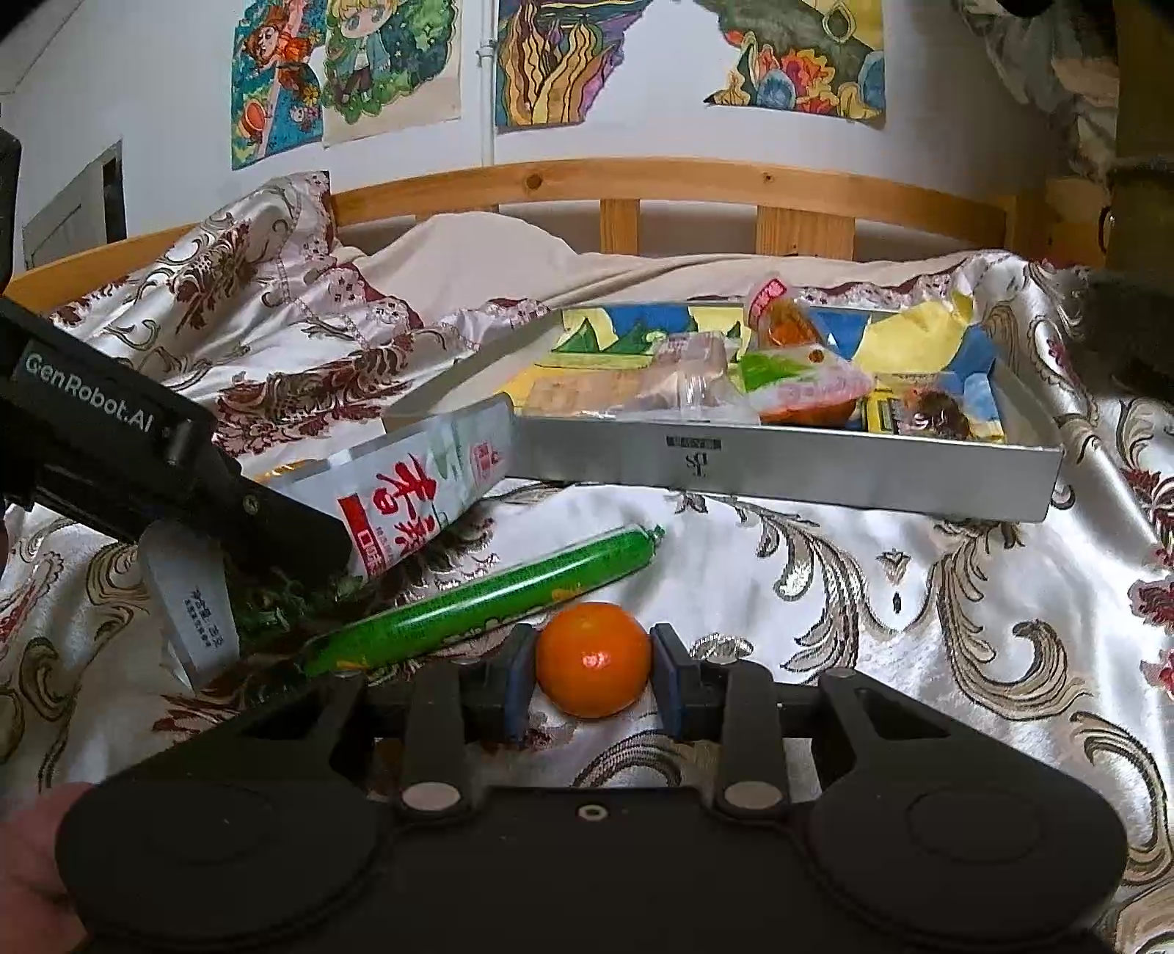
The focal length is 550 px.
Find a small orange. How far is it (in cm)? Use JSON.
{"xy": [593, 654], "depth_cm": 12.8}
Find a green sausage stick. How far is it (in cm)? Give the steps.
Position in the image: (483, 604)
Edge pixels: (476, 579), (493, 626)
Span in the image = sqrt((493 - 476)^2 + (626 - 579)^2) = 50 px
Physical span: about 1.7 cm
Distance = focal length * physical span / span in the image = 550 * 1.7 / 50 = 18.7 cm
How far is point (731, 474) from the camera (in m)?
0.232
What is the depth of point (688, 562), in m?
0.201
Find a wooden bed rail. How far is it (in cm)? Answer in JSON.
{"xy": [808, 210], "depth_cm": 54.0}
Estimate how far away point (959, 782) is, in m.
0.051
